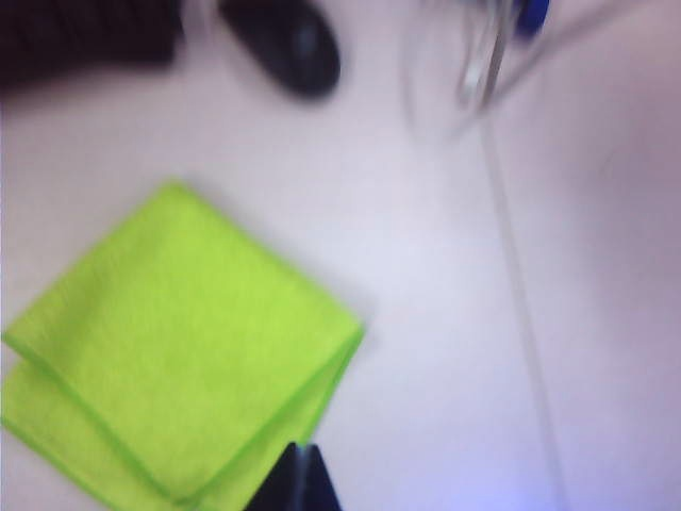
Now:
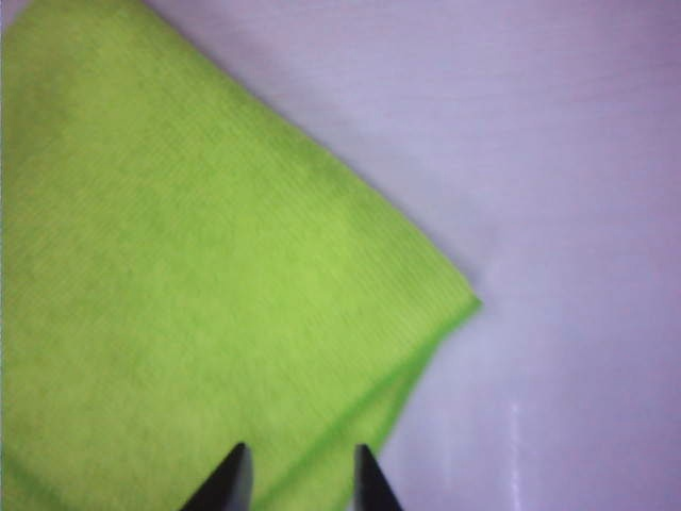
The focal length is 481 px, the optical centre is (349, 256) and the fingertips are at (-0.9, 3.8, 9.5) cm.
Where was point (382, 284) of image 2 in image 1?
[312, 321]
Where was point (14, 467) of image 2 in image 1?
[101, 429]
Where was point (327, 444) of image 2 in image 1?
[285, 416]
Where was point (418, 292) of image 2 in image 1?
[331, 324]
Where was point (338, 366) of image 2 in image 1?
[290, 367]
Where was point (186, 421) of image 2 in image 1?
[204, 400]
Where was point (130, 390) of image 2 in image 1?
[175, 381]
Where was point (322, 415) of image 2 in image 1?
[282, 393]
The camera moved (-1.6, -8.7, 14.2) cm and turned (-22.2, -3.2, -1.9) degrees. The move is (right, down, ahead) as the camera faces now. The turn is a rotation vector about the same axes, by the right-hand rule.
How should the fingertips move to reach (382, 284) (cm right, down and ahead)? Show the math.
Same point in image 1: (312, 321)
Lens distortion: small
Corrected for the turn = (312, 321) rotated by (22.2, 3.2, 1.9) degrees = (340, 131)
Disparity in y = 131 - 284 = -153 px
Pixels from centre = 131 - 256 = -125 px
Depth = (focal length * move down - pixels from centre * move ahead) / disparity = (481 * (-8.7) - (-125) * 14.2) / (-153) = (-4184.7 - (-1775)) / (-153) = -2409.7 / (-153) = 15.7 cm
Right of the camera = (x - centre x) * depth / focal length = (382 - 349) * 15.7 / 481 = 1.1 cm
Down from the camera = (y - centre y) * depth / focal length = (284 - 256) * 15.7 / 481 = 0.9 cm
Offset = (right, down, depth) - fingertips = (1.1, 0.9, 15.7) - (-0.9, 3.8, 9.5) = (2.0, -2.9, 6.2) cm
Between the fingers? no
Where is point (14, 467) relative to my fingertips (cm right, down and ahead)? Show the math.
Same point in image 1: (101, 429)
Lens distortion: small
Corrected for the turn = (101, 429) rotated by (22.2, 3.2, 1.9) degrees = (144, 227)
Disparity in y = 227 - 467 = -240 px
Pixels from centre = 227 - 256 = -29 px
Depth = (focal length * move down - pixels from centre * move ahead) / disparity = (481 * (-8.7) - (-29) * 14.2) / (-240) = (-4184.7 - (-411.8)) / (-240) = -3772.9 / (-240) = 15.7 cm
Right of the camera = (x - centre x) * depth / focal length = (14 - 349) * 15.7 / 481 = -10.9 cm
Down from the camera = (y - centre y) * depth / focal length = (467 - 256) * 15.7 / 481 = 6.9 cm
Offset = (right, down, depth) - fingertips = (-10.9, 6.9, 15.7) - (-0.9, 3.8, 9.5) = (-10.0, 3.1, 6.2) cm
Between the fingers? no
